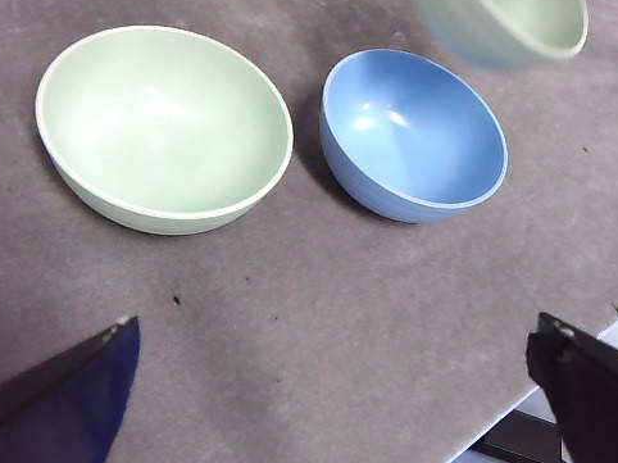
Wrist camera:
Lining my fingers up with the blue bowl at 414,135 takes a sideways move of 2.4 in to the right.
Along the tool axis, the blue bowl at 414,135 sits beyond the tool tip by 13.0 in.
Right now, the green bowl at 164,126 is 11.1 in from the gripper tips.
